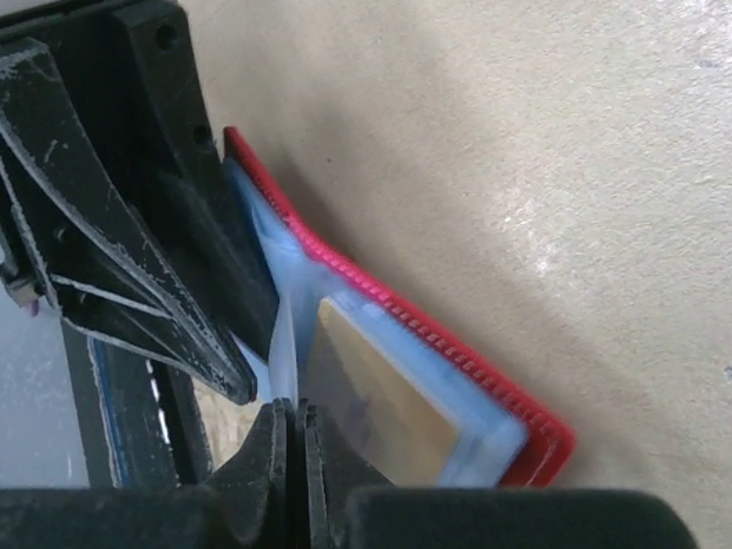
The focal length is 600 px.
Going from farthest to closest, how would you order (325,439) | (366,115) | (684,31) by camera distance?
(366,115) → (684,31) → (325,439)

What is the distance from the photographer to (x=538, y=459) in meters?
0.161

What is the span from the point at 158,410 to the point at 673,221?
0.275 m

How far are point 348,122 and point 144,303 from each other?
4.00 inches

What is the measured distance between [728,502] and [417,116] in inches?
5.50

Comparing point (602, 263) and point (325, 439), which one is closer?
point (325, 439)

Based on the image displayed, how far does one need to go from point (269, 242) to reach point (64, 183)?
0.209ft

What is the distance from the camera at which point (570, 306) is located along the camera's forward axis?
6.68 inches

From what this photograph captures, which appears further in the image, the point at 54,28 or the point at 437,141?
the point at 437,141

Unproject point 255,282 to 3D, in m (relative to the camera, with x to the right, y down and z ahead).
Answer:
(-0.036, 0.003, 0.193)

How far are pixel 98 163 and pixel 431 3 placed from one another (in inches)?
4.73

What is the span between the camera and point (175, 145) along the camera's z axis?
7.24 inches

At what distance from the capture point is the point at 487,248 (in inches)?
7.39

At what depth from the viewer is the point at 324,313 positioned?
0.590ft

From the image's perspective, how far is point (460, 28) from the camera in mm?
196

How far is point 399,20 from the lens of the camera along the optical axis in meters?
0.213

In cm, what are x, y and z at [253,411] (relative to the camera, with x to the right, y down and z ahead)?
(-5.2, 6.2, 26.9)

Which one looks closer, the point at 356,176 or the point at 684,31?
the point at 684,31

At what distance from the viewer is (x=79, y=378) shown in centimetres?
40.0

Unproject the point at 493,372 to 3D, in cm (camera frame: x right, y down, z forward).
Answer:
(3.3, 2.6, 16.1)

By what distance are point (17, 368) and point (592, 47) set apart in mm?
519

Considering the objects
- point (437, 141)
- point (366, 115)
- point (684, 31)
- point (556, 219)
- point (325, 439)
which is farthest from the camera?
point (366, 115)

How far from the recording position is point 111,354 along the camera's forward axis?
37.2 cm
